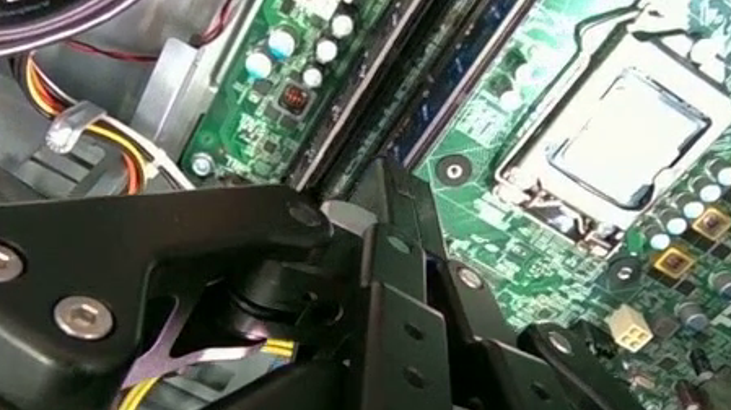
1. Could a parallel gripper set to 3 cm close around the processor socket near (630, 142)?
No.
